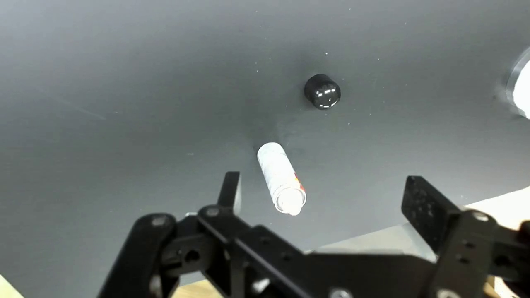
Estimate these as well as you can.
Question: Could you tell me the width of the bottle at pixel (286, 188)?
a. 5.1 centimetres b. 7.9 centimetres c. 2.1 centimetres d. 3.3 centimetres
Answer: a.

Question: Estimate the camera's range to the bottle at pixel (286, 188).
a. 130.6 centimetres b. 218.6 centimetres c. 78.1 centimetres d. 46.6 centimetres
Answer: d.

